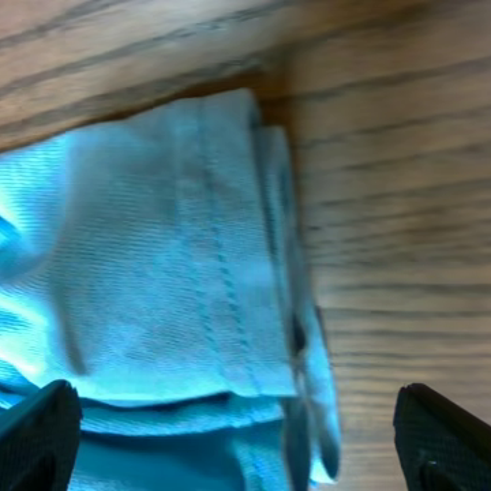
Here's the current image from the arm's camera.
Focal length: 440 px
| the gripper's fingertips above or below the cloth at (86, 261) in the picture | below |
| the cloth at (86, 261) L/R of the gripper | left |
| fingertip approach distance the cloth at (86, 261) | 0.020 metres |
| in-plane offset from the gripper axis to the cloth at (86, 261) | 0.035 metres to the left, 0.025 metres up |
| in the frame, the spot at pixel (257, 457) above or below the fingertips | below |
